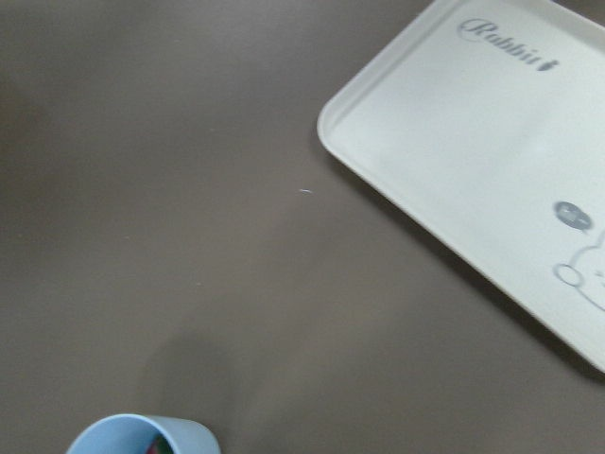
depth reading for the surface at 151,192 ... 0.391 m
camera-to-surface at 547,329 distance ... 0.300 m
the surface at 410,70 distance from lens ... 0.378 m
